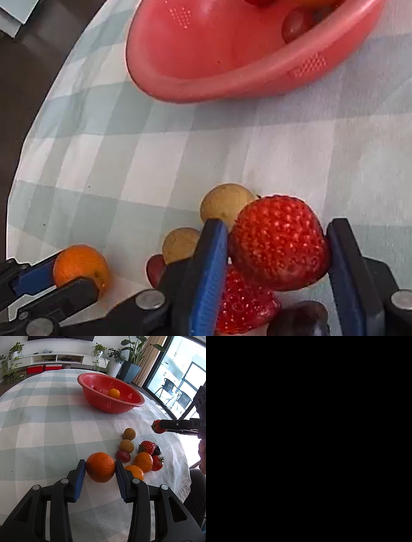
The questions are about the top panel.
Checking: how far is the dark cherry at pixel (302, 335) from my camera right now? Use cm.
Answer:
13.5
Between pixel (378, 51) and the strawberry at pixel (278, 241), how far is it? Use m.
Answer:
0.133
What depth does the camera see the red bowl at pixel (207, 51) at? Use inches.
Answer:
10.4
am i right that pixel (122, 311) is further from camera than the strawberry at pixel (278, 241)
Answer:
no
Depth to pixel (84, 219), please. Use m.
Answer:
0.304
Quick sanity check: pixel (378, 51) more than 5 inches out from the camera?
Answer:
yes
